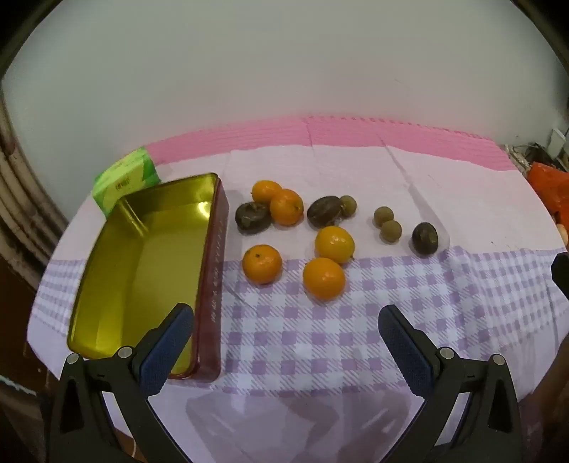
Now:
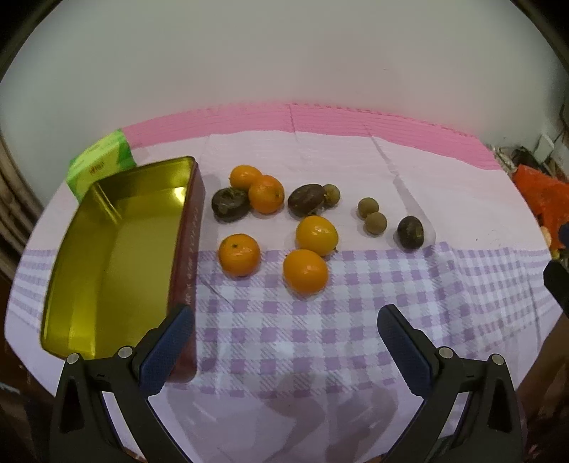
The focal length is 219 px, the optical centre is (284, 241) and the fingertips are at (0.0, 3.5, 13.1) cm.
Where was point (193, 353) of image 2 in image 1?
[217, 355]
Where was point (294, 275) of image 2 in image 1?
[313, 281]
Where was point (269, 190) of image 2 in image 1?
[289, 203]
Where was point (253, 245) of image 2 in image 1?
[275, 254]
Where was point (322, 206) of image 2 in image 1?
[340, 216]
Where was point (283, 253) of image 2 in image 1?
[303, 262]
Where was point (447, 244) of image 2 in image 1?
[462, 248]
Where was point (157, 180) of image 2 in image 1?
[182, 195]
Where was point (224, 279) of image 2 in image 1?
[248, 287]
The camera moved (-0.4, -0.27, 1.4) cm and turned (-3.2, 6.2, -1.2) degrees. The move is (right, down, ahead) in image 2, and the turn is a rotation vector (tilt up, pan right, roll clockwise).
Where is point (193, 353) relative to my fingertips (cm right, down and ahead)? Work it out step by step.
Same point in image 1: (217, 355)
Lens distortion: too large to triangulate
Estimated depth ≈ 14.9 cm
Right of the camera ≈ -7.4 cm
Down from the camera ≈ 9.0 cm
From the fingertips = (right, down, depth) - fingertips = (-7.4, 9.0, 14.9) - (0.0, 3.5, 13.1) = (-7.4, 5.5, 1.8) cm
Between the fingers? no
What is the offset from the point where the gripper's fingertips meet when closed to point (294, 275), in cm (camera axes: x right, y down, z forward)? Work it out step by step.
Same point in image 1: (313, 281)
Lens distortion: small
With the camera's turn undone = (313, 281) rotated by (3.2, -6.2, 1.2) degrees = (288, 269)
Shift in x = 288 - 294 = -6 px, too small to triangulate
Estimated depth ≈ 17.6 cm
Right of the camera = (x - centre x) × depth / focal length = (294 - 284) × 17.6 / 219 = 0.8 cm
Down from the camera = (y - centre y) × depth / focal length = (275 - 241) × 17.6 / 219 = 2.7 cm
From the fingertips = (right, down, depth) - fingertips = (0.8, 2.7, 17.6) - (0.0, 3.5, 13.1) = (0.8, -0.8, 4.5) cm
Between the fingers? no
